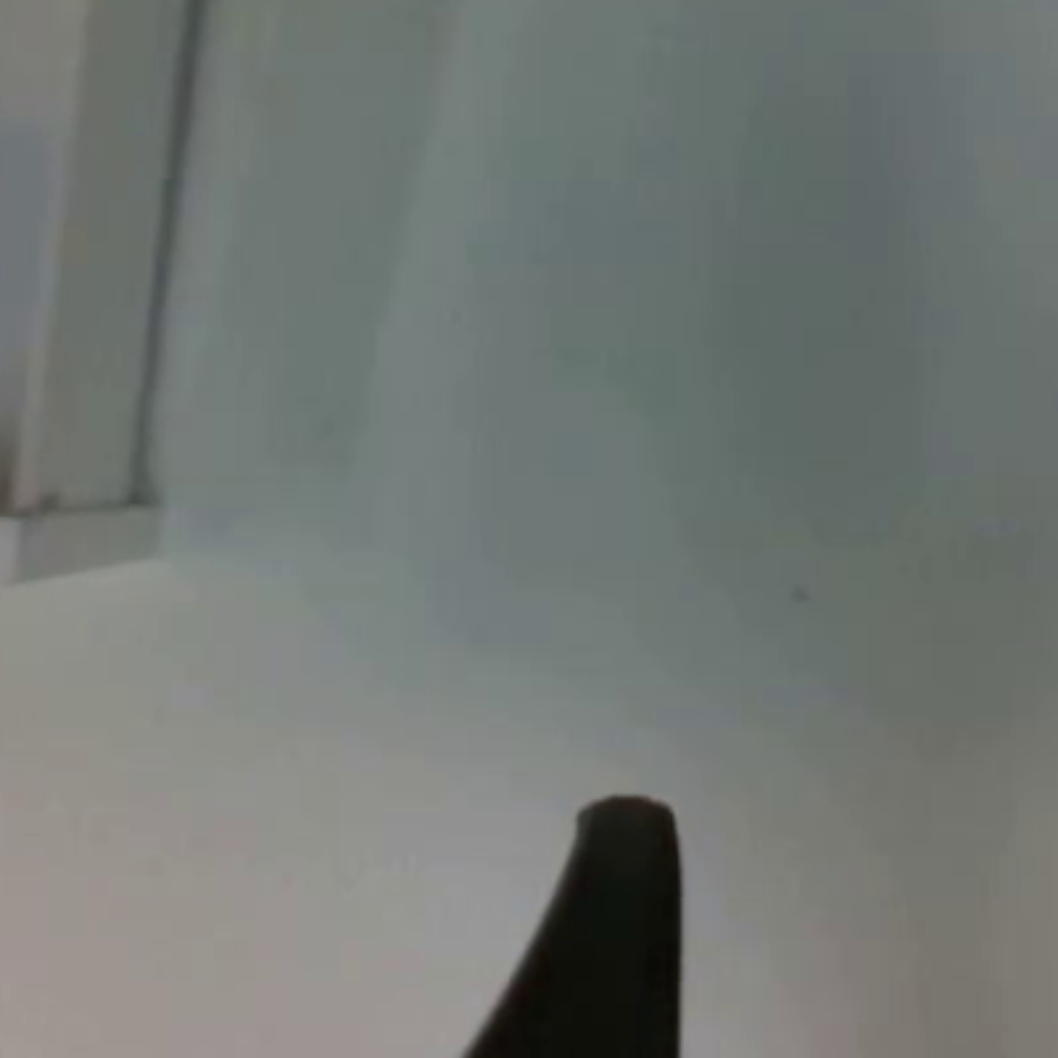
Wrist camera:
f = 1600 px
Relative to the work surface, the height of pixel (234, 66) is 0 cm.
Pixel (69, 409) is 5 cm above the work surface.
